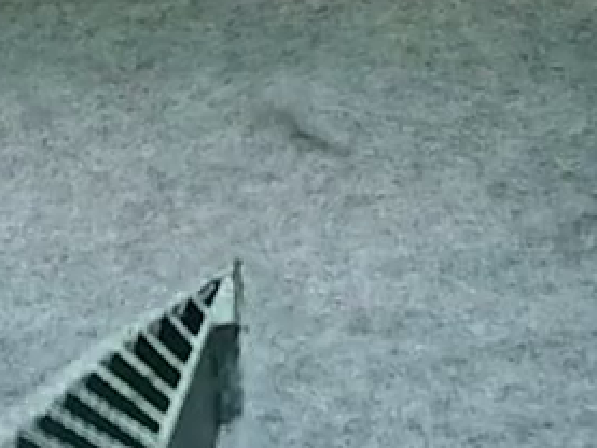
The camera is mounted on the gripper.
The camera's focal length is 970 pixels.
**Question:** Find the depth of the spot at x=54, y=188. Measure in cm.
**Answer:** ~32.0 cm

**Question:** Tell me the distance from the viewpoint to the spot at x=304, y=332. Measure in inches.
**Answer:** ~10.9 in

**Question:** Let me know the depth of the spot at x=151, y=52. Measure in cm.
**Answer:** ~35.9 cm

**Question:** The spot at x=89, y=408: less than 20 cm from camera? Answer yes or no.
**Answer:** yes

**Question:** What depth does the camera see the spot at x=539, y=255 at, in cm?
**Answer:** ~28.7 cm

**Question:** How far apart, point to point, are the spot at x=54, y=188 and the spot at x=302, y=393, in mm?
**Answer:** ~114 mm

